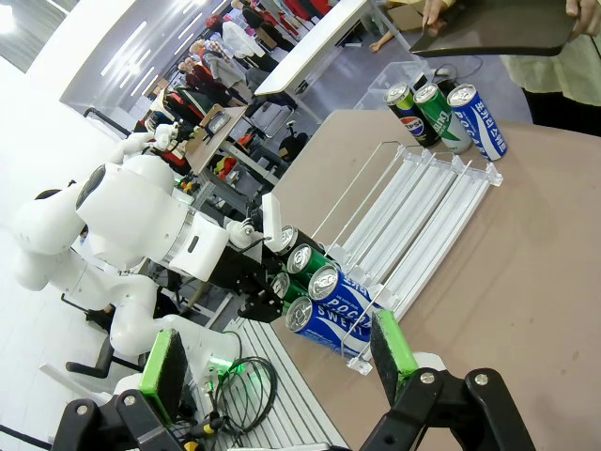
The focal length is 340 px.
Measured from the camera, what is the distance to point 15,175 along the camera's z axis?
8.740 ft

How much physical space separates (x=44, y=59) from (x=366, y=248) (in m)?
4.561

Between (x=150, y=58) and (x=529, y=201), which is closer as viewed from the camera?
(x=529, y=201)

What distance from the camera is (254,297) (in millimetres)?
459

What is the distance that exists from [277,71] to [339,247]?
1.968 meters

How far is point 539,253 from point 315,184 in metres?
0.630

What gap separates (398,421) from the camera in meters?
0.079

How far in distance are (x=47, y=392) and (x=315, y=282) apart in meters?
3.321

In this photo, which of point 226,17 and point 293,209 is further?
point 226,17

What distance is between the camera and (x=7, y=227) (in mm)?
2503

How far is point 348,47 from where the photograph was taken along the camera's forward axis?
4.085 m

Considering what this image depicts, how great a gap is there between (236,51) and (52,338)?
157.85 inches

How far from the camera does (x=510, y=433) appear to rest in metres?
0.069

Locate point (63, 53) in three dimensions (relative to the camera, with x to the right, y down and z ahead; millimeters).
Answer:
(-2919, -2209, 3031)

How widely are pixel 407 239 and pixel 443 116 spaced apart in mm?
220

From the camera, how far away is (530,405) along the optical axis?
0.287m

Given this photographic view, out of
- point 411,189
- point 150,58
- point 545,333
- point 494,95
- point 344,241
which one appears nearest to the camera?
point 545,333

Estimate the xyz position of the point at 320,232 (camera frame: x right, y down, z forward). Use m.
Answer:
(0.045, -0.001, 0.778)

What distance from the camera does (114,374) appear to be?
111.66 inches

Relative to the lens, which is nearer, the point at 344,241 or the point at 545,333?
the point at 545,333

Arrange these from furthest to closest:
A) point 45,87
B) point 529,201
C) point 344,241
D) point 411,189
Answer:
1. point 45,87
2. point 344,241
3. point 411,189
4. point 529,201

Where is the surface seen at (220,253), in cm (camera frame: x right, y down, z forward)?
(-9.2, 2.3, 38.1)

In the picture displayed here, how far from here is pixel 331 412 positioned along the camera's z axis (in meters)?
0.495
